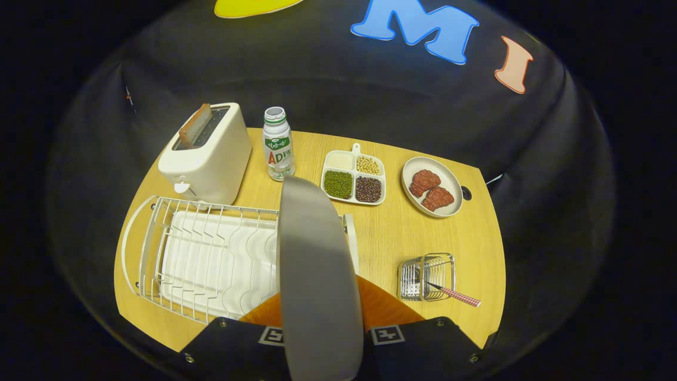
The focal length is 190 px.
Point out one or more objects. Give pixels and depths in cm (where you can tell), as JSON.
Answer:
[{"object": "tabletop", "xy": [401, 242], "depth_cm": 40.6}, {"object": "spoon", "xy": [453, 294], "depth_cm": 24.3}, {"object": "basket", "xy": [426, 276]}, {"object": "dish rack", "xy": [205, 256], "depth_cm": 30.1}, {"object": "plate", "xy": [317, 278]}]

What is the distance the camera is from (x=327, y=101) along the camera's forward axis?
536mm

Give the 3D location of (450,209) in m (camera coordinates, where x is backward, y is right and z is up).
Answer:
(-0.472, 0.310, -0.056)

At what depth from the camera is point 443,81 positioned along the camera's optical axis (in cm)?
43.7

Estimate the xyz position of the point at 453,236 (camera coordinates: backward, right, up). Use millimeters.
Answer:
(-434, 302, -133)

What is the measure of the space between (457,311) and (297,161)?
0.599 meters

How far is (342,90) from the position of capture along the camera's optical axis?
502mm

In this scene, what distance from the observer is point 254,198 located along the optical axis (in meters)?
0.410

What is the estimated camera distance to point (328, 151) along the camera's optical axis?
0.538 metres

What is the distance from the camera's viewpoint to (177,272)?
26.1 cm

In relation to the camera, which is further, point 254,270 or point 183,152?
point 254,270

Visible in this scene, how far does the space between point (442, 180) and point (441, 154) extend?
25.5 cm

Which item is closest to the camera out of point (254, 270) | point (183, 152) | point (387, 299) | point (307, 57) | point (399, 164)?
point (387, 299)

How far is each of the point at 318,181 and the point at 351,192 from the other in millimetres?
84

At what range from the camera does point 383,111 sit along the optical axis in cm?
57.0

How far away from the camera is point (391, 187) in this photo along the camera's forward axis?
497 mm

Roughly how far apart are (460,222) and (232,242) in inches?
22.54

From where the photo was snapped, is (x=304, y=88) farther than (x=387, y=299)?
Yes
